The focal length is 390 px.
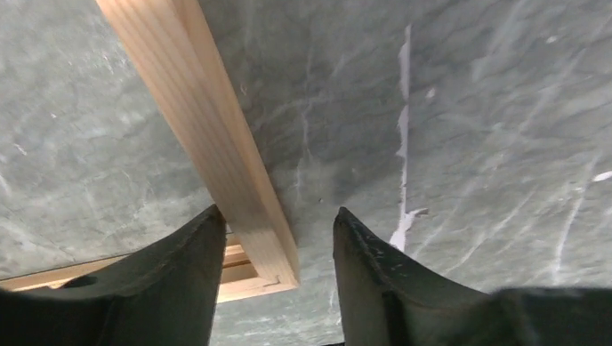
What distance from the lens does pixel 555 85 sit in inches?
4.93

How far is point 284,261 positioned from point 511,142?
95 mm

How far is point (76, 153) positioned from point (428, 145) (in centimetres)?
12.1

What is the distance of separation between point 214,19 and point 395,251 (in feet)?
0.250

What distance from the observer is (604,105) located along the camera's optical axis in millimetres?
134

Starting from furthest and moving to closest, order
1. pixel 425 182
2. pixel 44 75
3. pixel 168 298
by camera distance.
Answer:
pixel 425 182
pixel 44 75
pixel 168 298

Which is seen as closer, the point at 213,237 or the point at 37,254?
the point at 213,237

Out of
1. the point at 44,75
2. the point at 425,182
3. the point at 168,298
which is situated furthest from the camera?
the point at 425,182

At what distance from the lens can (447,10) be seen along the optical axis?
103 millimetres

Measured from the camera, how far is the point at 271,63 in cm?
10.9

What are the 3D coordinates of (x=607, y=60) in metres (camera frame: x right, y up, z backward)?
(0.094, 0.035, -0.121)

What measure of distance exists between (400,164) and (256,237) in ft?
0.194

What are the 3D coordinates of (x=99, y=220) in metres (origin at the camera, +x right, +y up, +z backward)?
(-0.082, -0.019, -0.149)

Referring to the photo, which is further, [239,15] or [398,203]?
[398,203]

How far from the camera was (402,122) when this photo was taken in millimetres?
130

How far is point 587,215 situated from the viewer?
182 mm

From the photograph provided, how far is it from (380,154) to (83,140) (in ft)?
0.329

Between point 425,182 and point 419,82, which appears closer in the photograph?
point 419,82

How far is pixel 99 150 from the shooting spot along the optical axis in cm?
12.5

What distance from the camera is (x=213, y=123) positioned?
102 millimetres

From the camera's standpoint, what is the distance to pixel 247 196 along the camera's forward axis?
0.121m

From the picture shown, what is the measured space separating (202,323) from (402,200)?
0.091 m

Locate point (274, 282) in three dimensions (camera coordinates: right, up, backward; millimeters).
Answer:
(-13, -44, -155)
